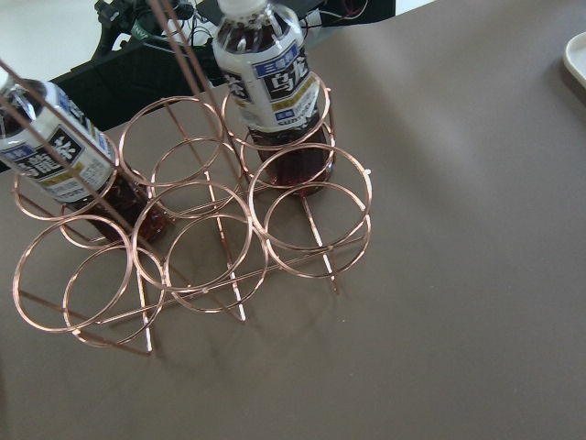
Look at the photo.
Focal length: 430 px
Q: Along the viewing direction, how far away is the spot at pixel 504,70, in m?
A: 0.46 m
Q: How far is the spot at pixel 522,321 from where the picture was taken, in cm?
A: 35 cm
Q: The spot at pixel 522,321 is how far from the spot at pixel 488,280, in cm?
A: 4 cm
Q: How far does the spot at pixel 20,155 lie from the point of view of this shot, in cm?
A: 28 cm
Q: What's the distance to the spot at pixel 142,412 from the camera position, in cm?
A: 36 cm
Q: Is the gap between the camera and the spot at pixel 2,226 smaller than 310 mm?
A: no
